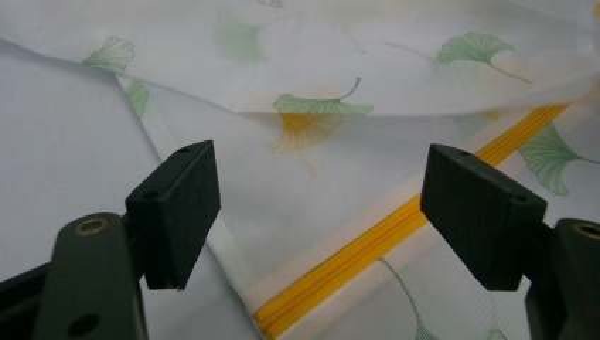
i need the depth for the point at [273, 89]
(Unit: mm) approximately 181 mm
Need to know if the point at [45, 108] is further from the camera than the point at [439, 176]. yep
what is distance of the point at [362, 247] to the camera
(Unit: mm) approximately 130 mm
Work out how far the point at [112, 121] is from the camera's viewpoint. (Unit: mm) approximately 167 mm
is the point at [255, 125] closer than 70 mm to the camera nope
